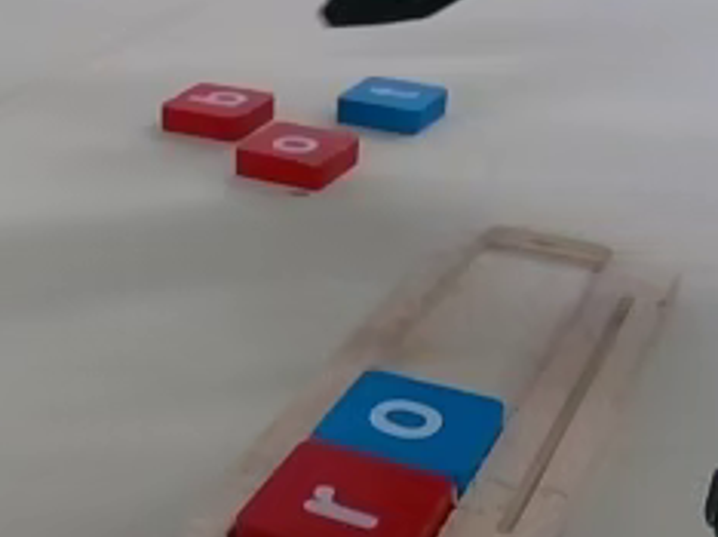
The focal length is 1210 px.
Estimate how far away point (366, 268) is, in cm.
35.8
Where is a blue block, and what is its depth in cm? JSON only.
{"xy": [412, 421], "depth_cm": 25.7}
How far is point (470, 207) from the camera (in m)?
0.395
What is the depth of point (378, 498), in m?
0.235
